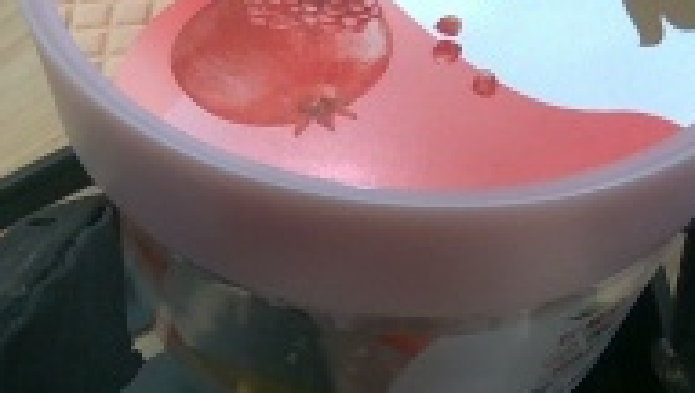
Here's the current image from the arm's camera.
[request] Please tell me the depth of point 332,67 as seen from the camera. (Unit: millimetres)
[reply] 74
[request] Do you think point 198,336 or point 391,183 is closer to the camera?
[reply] point 391,183
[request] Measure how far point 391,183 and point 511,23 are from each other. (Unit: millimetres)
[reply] 23
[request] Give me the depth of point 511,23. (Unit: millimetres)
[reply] 77
